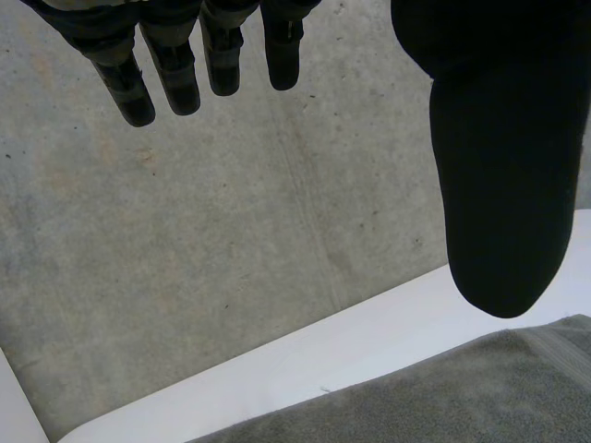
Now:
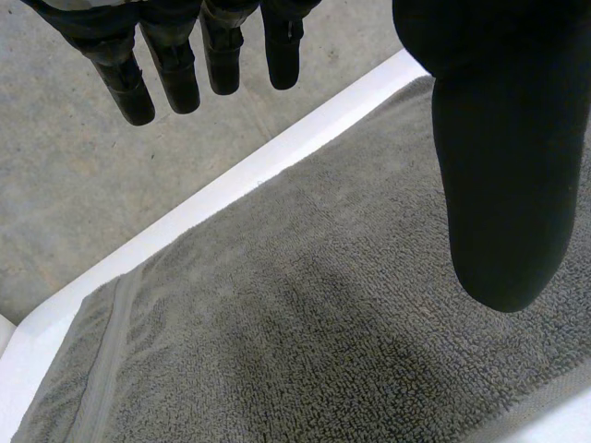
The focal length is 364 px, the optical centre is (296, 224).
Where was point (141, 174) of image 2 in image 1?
[211, 321]
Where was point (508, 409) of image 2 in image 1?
out of view
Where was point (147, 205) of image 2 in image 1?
[207, 350]
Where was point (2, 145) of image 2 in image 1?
[106, 275]
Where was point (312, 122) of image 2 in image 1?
[384, 308]
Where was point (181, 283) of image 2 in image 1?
out of view
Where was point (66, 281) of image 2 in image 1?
[111, 408]
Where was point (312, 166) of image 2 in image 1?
[381, 403]
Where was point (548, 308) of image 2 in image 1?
out of view
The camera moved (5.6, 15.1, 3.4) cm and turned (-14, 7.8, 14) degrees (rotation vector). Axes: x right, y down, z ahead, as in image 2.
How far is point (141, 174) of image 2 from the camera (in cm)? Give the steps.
Same point in image 1: (211, 321)
Lens distortion: small
Corrected for the turn = (211, 321) rotated by (14, -7.8, -14) degrees = (177, 256)
Parallax in y = 256 - 174 = 82 px
Pixels from centre = 256 - 224 = 32 px
Depth = (focal length * move down - pixels from centre * move ahead) / parallax = (364 * 15.1 - 32 * 3.4) / 82 = (5496.4 - 108.8) / 82 = 5387.6 / 82 = 65.7 cm
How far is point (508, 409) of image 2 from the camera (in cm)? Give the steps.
Same point in image 1: out of view, so can't triangulate
Depth by eye: about 13.5 cm
